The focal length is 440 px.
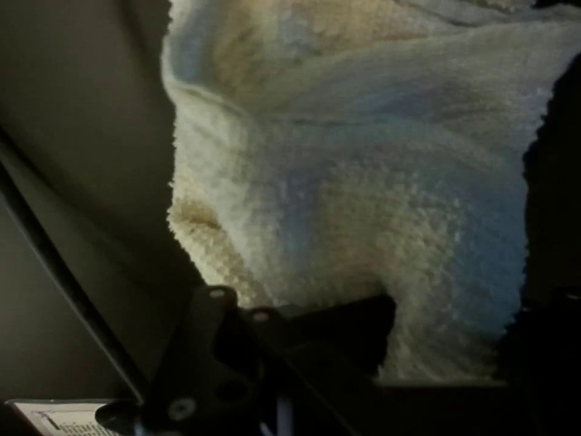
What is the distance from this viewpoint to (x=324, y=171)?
0.435 feet

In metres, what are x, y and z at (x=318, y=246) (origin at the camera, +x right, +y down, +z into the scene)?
(0.009, 0.009, 0.135)

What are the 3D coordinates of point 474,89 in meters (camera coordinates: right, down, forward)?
(0.054, -0.038, 0.129)

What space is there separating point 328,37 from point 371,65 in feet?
0.055

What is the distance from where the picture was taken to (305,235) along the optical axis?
0.134 m

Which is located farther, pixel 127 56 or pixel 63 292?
pixel 63 292

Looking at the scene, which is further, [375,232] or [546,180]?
[546,180]

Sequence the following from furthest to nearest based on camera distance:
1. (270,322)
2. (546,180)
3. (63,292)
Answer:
1. (63,292)
2. (546,180)
3. (270,322)

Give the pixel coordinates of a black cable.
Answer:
(48,261)

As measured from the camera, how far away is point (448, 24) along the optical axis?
129 millimetres

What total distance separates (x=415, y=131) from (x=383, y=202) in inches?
0.93

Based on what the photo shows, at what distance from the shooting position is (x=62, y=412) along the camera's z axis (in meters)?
0.342

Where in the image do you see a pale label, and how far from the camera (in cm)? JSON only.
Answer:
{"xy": [70, 417], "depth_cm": 34.4}

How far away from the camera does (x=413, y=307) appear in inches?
4.82

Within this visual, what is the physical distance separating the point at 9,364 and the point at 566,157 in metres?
0.356

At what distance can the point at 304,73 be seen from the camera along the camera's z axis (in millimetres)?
135

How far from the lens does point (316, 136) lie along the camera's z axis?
13.1 cm

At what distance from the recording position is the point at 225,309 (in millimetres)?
119
